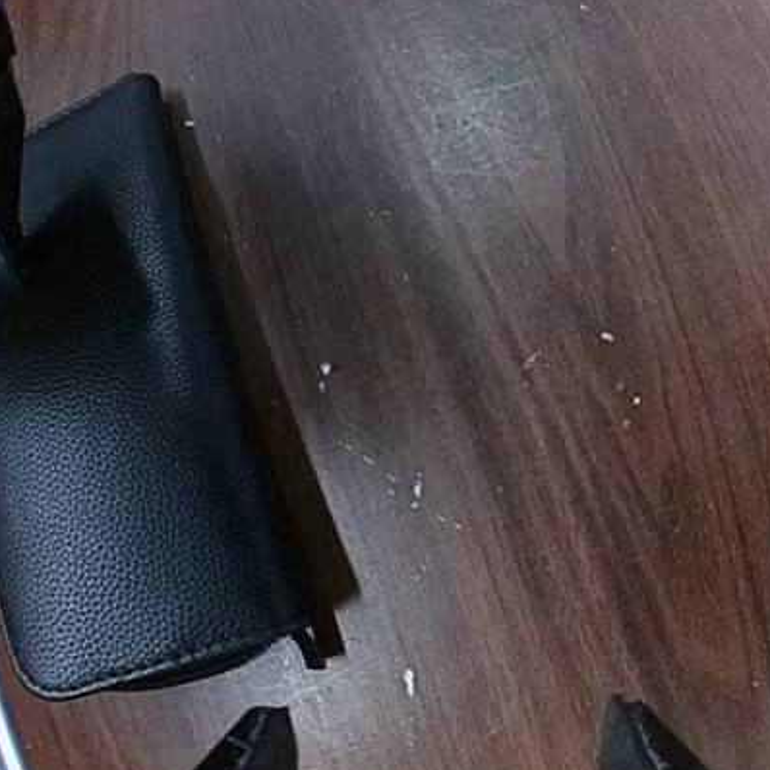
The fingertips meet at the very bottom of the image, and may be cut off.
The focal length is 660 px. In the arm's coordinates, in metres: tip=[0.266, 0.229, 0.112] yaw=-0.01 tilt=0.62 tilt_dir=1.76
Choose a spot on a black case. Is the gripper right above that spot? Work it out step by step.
Black case: at (130, 519)
Spot straight below the gripper: (491, 628)
Gap right in the picture ≈ -0.106 m
Gap up in the picture ≈ 0.033 m
Picture right, in the arm's axes = (cos(yaw), sin(yaw)) = (cos(-0.01), sin(-0.01)) = (1.000, -0.010)
Picture up, in the arm's axes = (-sin(yaw), cos(yaw)) = (0.010, 1.000)
Move = gap right × picture right + gap up × picture up = -0.106 × (1.000, -0.010) + 0.033 × (0.010, 1.000) = (-0.106, 0.034) m
Target = tip + move = (0.266, 0.229) + (-0.106, 0.034) = (0.160, 0.263) m
Length of the move = √((-0.106)² + 0.034²) = 0.111 m
Lined up (within 0.02 m)? 0.111 ≥ 0.02, so no
